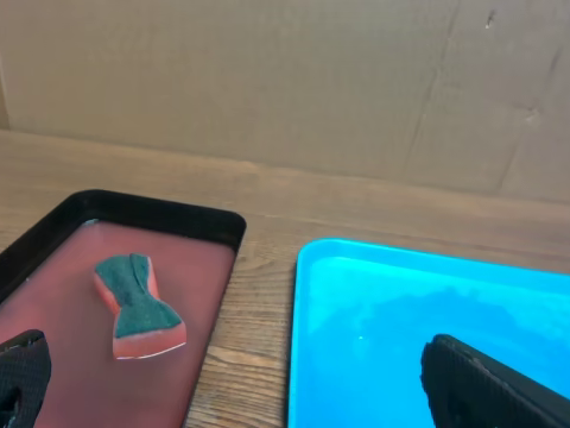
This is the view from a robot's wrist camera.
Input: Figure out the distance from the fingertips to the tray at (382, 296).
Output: about 30.2 cm
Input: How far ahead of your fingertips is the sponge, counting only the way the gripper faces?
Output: about 14.1 cm
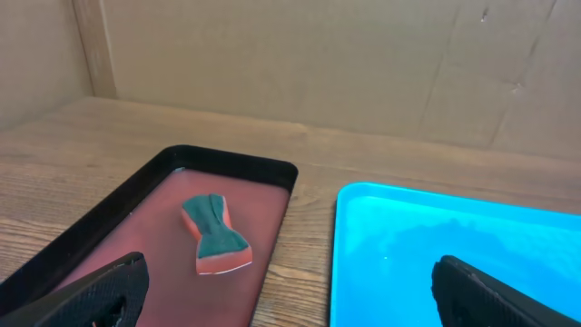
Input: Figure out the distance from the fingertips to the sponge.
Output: about 19.6 cm
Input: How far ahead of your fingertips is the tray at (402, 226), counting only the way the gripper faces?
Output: about 22.0 cm
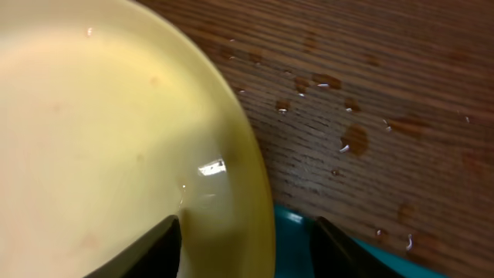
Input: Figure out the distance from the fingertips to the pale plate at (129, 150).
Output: about 6.0 cm
